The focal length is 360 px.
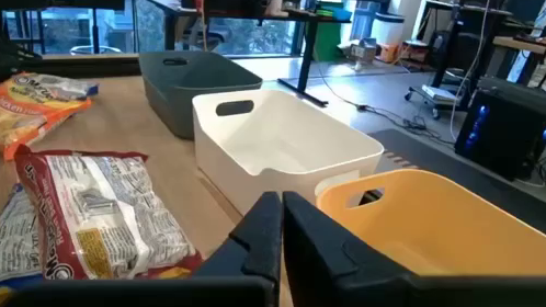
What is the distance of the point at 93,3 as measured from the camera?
2.848 feet

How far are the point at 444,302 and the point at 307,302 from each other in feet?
0.155

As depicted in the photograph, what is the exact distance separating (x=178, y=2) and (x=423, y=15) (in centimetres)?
383.5

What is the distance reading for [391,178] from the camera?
1.070 ft

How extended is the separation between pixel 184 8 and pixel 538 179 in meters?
2.709

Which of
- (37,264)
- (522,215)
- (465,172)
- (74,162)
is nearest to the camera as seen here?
(37,264)

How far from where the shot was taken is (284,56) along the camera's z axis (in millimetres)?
4621

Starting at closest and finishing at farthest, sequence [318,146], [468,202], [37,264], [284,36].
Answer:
[37,264], [468,202], [318,146], [284,36]

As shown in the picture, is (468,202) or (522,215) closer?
(468,202)

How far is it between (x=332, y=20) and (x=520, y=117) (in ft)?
5.022

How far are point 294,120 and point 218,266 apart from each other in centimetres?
40.6

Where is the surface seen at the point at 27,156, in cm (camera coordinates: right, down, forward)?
(-18.8, 0.2, 26.0)

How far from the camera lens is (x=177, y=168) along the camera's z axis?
424 millimetres

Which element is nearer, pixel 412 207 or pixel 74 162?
pixel 74 162

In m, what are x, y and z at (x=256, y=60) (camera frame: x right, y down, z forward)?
(-0.212, -1.121, 4.262)

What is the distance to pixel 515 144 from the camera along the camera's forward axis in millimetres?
2476

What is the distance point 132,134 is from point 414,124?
308.4cm

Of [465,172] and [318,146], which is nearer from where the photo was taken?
[318,146]

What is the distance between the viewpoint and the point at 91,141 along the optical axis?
17.65 inches

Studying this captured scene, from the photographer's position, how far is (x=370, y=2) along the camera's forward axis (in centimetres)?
511.5

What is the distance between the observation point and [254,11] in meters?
2.495

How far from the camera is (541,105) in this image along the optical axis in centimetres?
233.9

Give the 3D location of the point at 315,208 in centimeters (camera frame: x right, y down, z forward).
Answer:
(1.0, 1.4, 9.1)
